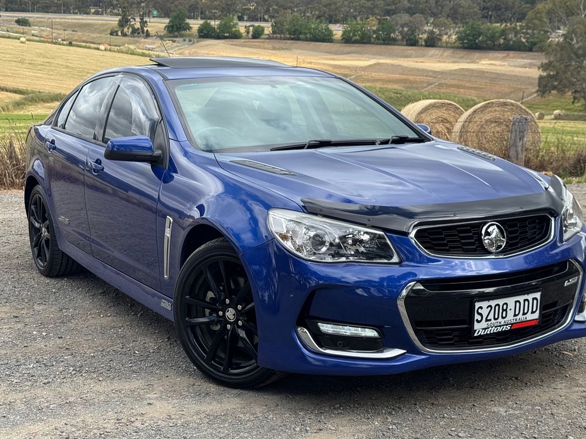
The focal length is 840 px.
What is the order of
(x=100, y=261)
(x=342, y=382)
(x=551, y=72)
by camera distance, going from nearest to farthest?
(x=342, y=382) → (x=100, y=261) → (x=551, y=72)

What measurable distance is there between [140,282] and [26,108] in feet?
104

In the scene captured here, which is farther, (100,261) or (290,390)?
(100,261)

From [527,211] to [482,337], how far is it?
0.63 m

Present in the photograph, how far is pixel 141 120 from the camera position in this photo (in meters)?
5.10

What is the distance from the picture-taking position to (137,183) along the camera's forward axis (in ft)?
15.7

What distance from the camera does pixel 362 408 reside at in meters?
3.89

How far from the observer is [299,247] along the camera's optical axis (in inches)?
145

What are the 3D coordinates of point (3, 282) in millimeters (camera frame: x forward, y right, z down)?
(6427, -2197, 482)

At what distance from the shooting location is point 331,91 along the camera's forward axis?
5.56 metres

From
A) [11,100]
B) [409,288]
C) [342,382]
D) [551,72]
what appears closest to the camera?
[409,288]

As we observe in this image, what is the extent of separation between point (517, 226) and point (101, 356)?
2.39 metres

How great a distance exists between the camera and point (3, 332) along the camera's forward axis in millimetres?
5207

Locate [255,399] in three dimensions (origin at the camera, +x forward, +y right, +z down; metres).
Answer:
(4.02, -0.18, 0.86)

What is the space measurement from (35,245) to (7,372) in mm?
2429

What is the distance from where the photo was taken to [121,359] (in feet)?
15.4

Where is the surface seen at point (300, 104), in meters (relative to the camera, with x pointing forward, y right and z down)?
(5.23, 0.04, -0.71)

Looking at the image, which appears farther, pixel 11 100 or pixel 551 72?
pixel 551 72

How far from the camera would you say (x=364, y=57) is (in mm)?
77922

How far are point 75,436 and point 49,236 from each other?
307 cm

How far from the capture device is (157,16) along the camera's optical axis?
3132 inches

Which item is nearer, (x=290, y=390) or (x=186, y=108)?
(x=290, y=390)

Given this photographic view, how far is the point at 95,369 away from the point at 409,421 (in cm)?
176
